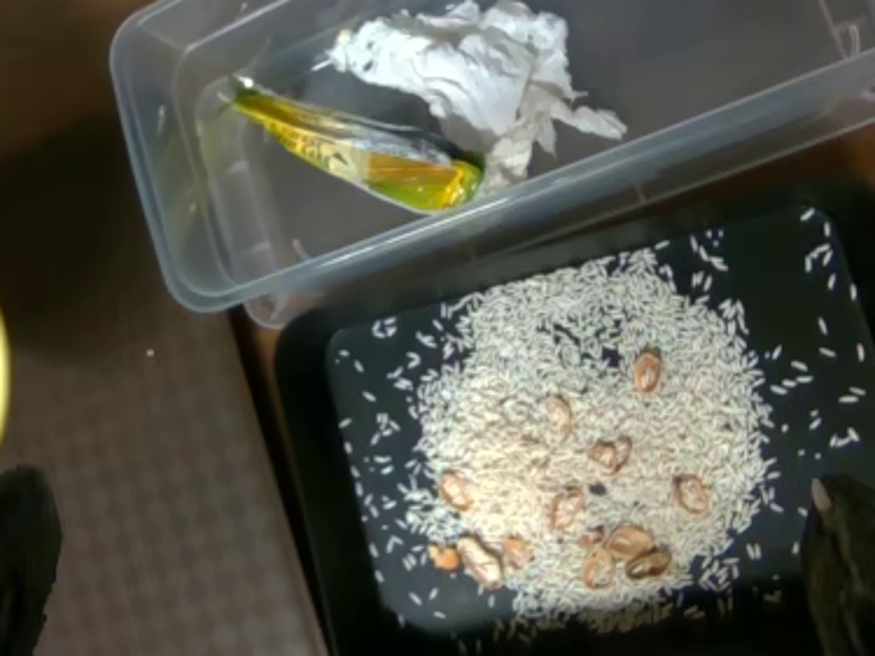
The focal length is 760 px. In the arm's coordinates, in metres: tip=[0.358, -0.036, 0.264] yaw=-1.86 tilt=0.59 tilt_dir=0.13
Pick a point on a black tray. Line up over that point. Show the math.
Black tray: pixel (393, 645)
Spot straight below the gripper: (573, 393)
Error right in the image ≈ -0.088 m
Error up in the image ≈ -0.124 m
Image right, in the arm's axes = (cos(yaw), sin(yaw)) = (cos(-1.86), sin(-1.86)) = (-0.285, -0.958)
Image up, in the arm's axes = (-sin(yaw), cos(yaw)) = (0.958, -0.285)
Move = error right * image right + error up * image up = -0.088 * (-0.285, -0.958) + (-0.124) * (0.958, -0.285) = (-0.094, 0.120) m
Target = tip + move = (0.358, -0.036) + (-0.094, 0.120) = (0.264, 0.084) m
Length of the move = sqrt((-0.094)^2 + 0.120^2) = 0.152 m
Lined up already (within 0.02 m)? 0.152 >= 0.02, so no
